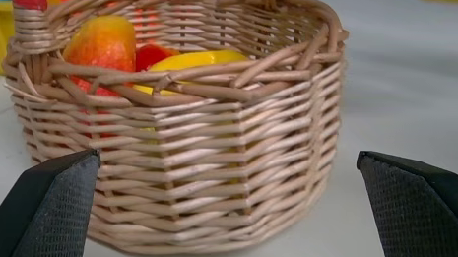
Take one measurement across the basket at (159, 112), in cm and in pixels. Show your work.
Actual span ≈ 16.2 cm
Edges: (56, 156), (344, 36)
Span in the image = √((344 − 56)² + (156 − 36)²) = 312 px
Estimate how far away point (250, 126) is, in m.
0.168
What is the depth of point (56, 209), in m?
0.074
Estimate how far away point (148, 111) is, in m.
0.160
